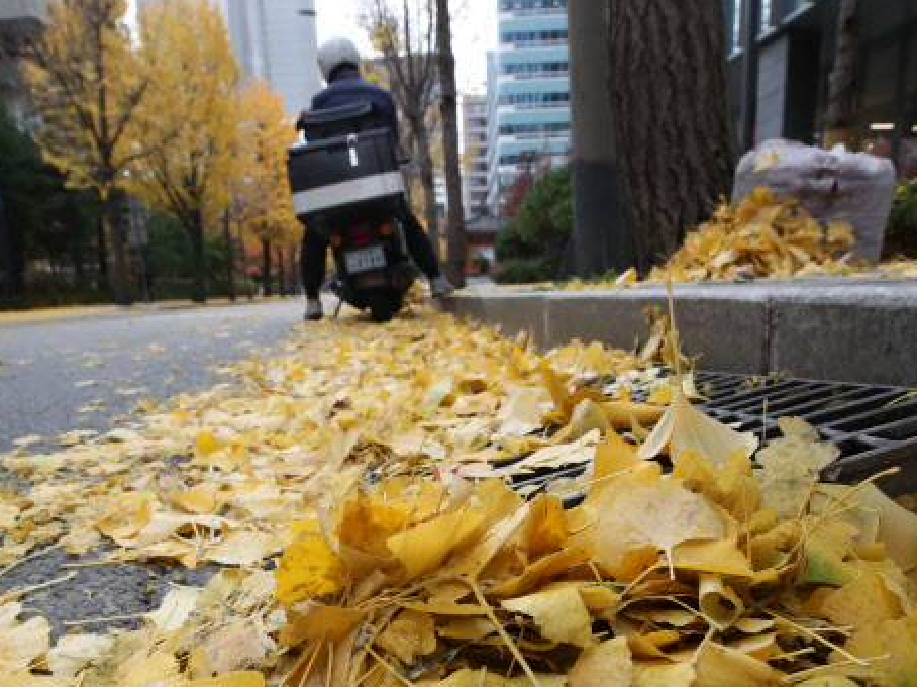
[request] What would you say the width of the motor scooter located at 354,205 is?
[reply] Approx. 0.57m.
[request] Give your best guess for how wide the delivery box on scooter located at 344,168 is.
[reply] Approx. 0.58m.
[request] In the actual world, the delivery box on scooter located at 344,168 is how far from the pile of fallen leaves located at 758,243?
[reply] Approx. 2.33m.
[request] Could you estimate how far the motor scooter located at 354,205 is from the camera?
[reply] Approx. 4.22m.
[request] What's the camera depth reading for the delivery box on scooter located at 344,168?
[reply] Approx. 4.15m.
